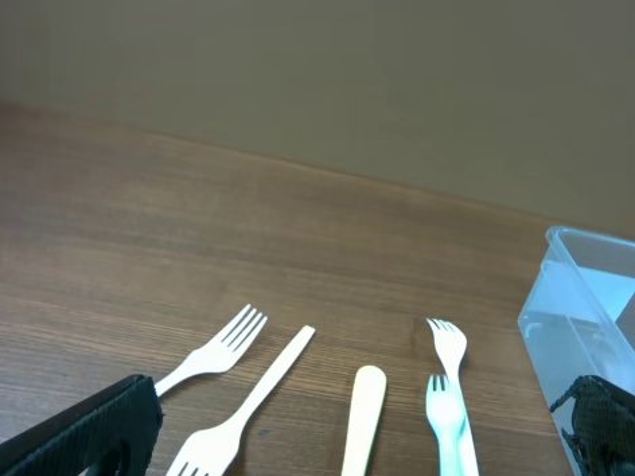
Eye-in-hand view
What's the fingertip-to-target distance if the target is the container at pixel (631, 322)? Report lengths in cm. Just the number. 40.9
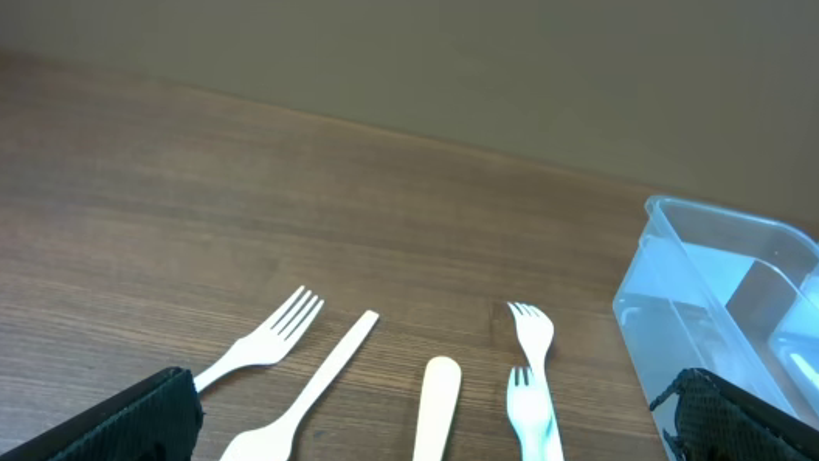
What's the fingertip-to-target distance if the target is the container at pixel (712, 322)? Report lengths in cm. Just the number. 24.8
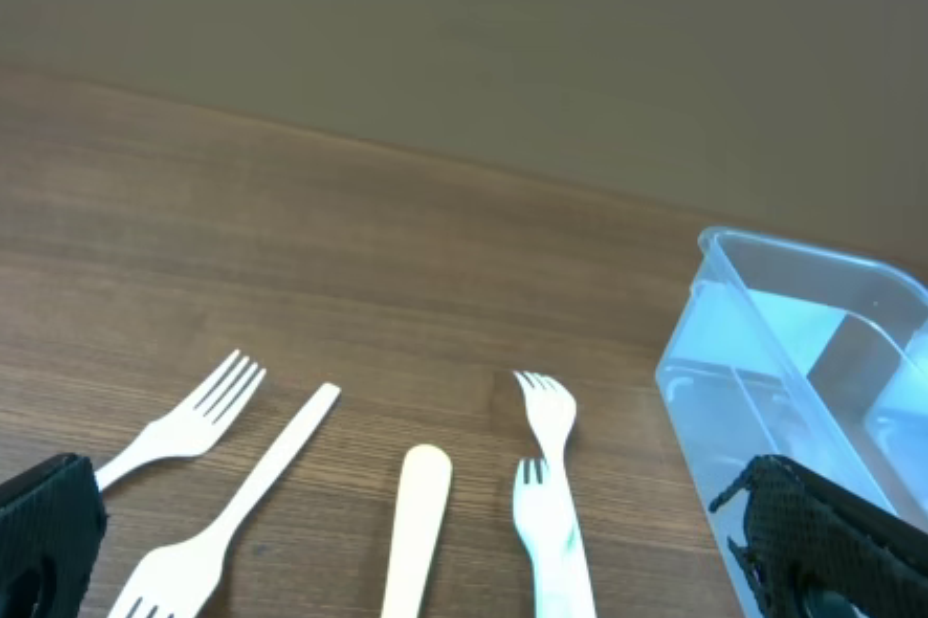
What's the fingertip-to-target distance if the target is the container at pixel (828, 371)? Report lengths in cm. Just the number. 40.9
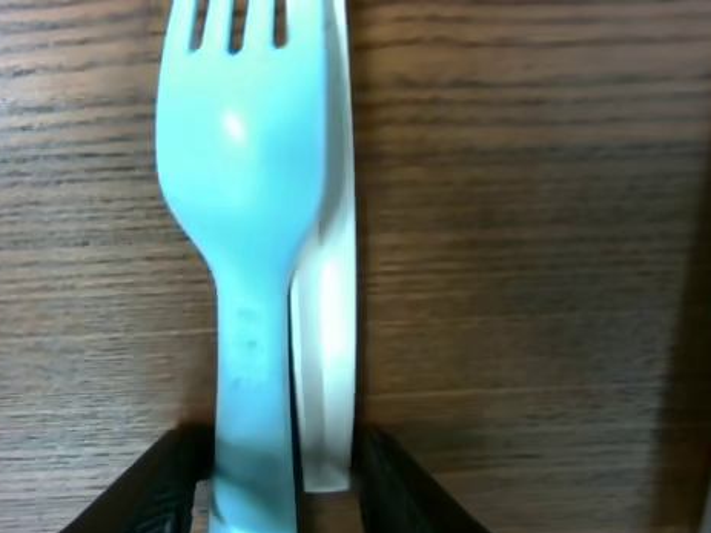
What's the fingertip-to-target distance if the target is the light blue fork? Report lengths in cm. Just the number. 6.4
